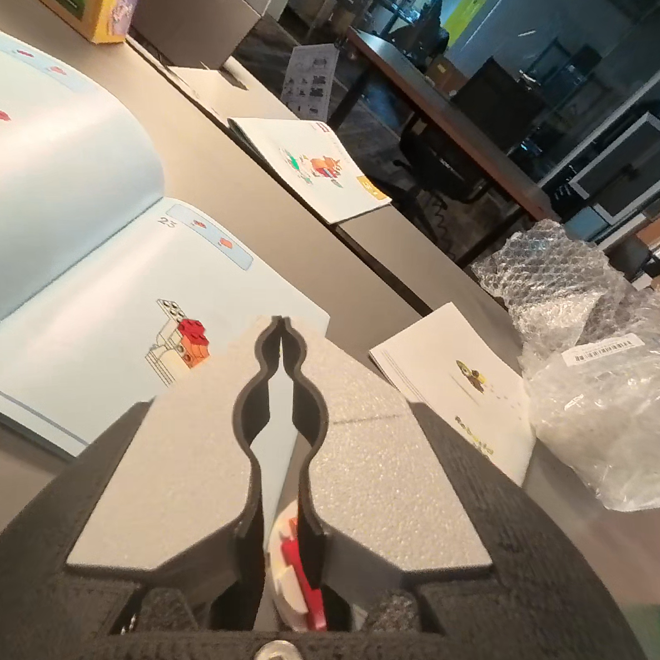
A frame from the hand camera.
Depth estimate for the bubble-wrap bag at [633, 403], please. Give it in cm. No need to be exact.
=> 31 centimeters.
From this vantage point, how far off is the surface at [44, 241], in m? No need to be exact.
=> Its depth is about 0.17 meters.
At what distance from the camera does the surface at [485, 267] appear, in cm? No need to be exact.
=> 49 centimeters from the camera.
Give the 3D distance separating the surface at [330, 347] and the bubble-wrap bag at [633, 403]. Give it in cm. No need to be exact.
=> Around 27 centimeters, point to point.
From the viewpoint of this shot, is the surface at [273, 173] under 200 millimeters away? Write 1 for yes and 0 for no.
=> 0
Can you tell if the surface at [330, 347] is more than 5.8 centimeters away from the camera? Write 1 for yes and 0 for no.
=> 1
